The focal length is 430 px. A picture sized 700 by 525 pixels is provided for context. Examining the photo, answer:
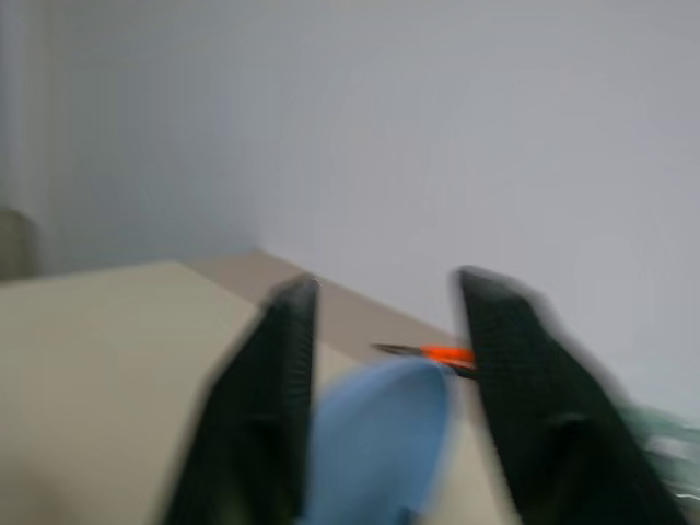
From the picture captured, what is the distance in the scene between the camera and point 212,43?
2.719ft

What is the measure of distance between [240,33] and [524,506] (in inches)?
35.09

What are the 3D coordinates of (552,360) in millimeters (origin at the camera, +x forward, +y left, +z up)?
(66, -32, -15)

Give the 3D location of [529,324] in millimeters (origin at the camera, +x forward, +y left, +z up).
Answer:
(72, -31, -10)

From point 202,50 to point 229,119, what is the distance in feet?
0.49

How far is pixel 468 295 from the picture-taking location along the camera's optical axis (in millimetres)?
85

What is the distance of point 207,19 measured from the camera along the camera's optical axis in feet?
2.70

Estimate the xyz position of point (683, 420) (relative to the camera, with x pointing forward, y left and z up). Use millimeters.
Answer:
(475, -377, -177)

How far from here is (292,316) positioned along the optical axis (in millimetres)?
76

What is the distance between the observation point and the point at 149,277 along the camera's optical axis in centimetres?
75.8

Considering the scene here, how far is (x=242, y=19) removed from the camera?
0.79 meters

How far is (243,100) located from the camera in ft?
2.68

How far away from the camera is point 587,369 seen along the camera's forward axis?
0.07 metres

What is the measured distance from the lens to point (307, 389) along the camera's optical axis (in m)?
0.07
